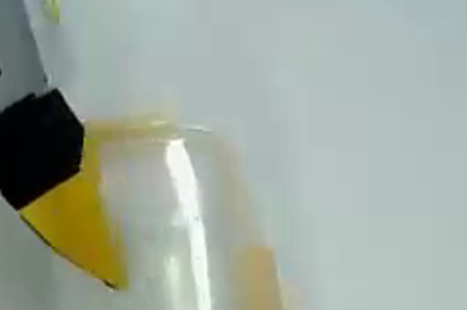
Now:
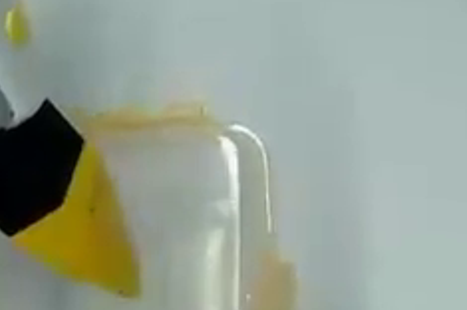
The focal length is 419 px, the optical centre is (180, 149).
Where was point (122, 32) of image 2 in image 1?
[87, 55]
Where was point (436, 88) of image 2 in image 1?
[383, 86]
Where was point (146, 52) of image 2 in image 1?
[111, 72]
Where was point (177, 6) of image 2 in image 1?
[138, 29]
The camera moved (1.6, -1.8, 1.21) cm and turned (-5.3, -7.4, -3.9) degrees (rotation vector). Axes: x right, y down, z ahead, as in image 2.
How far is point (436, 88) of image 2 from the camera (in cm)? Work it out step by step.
In image 1: (383, 86)
Lens distortion: too large to triangulate
Depth by eye ≈ 22.5 cm
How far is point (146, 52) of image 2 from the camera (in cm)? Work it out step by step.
In image 1: (111, 72)
Lens distortion: small
Corrected for the turn = (111, 72) rotated by (5.3, 7.4, 3.9) degrees = (172, 30)
Shift in x = 172 - 146 = 26 px
Pixels from centre = 172 - 180 = -8 px
Depth = (focal length * move right - pixels from centre * move ahead) / shift = (419 * 1.6 - (-8) * 1.21) / 26 = (670.4 - (-9.68)) / 26 = 680.08 / 26 = 26.2 cm
